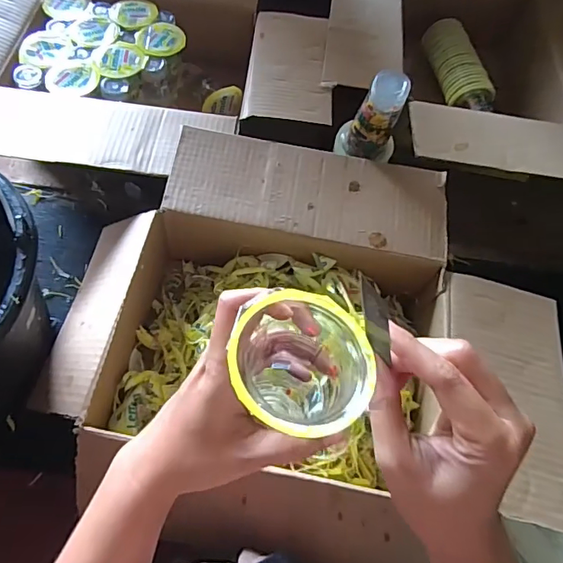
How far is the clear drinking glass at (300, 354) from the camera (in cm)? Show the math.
Opposite edges: (300, 290), (301, 439)
Physical size ~ 8.7 cm
Size in pixels = sqrt((301 - 300)**2 + (439 - 290)**2) = 149 px
Focal length ~ 470 px
Depth = focal length * physical size / size in pixels = 470 * 8.7 / 149 = 27.4 cm
